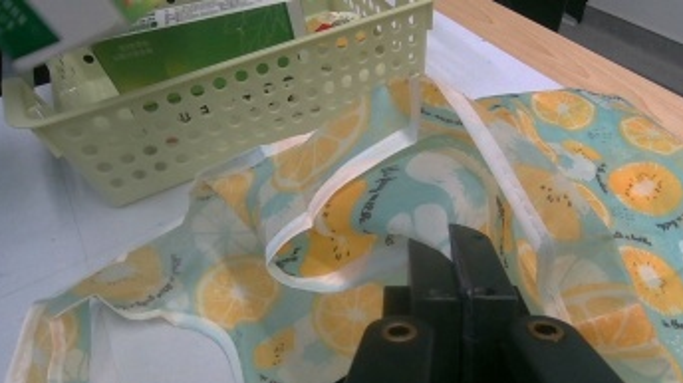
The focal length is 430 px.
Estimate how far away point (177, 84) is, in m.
0.269
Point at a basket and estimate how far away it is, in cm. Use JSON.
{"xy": [139, 139], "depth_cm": 28.3}
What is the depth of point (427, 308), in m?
0.081
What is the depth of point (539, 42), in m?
0.466
